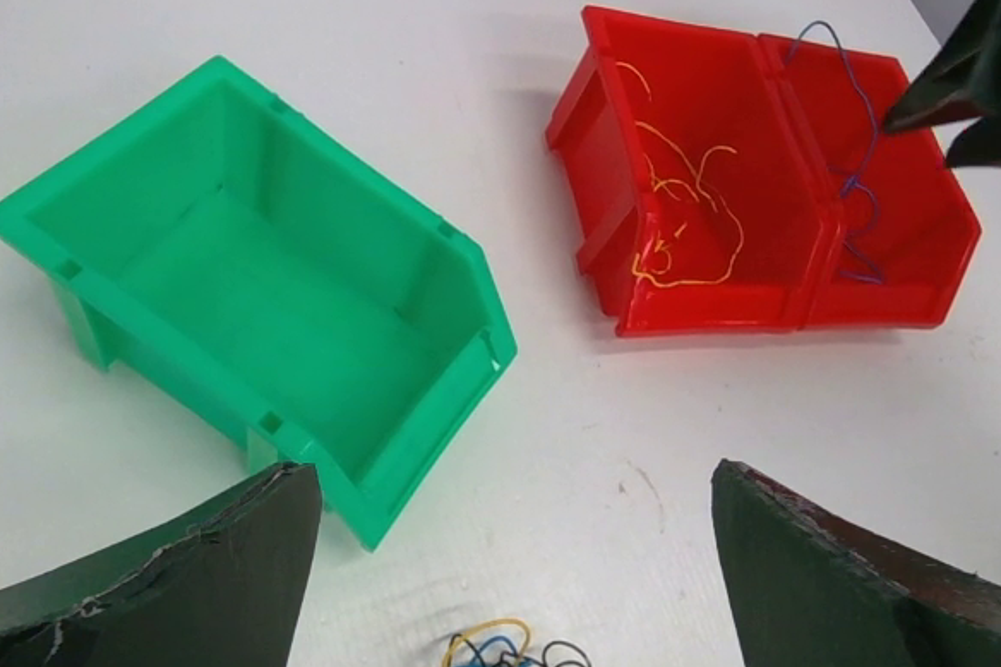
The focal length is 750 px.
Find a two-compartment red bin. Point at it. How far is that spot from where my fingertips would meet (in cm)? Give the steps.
Where the fingertips would meet: at (512, 481), depth ≈ 14.9 cm
Two-compartment red bin: at (710, 132), depth ≈ 47.7 cm
Forward = object depth - fingertip depth = 47.7 - 14.9 = 32.8 cm
Right of the fingertips ≈ 12.4 cm
Down from the fingertips ≈ -18.3 cm
Distance = √(forward² + right² + down²) = √(32.8² + 12.4² + (-18.3)²) = 39.6 cm
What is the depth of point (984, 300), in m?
0.553
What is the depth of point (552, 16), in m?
0.522
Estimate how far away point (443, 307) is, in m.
0.352
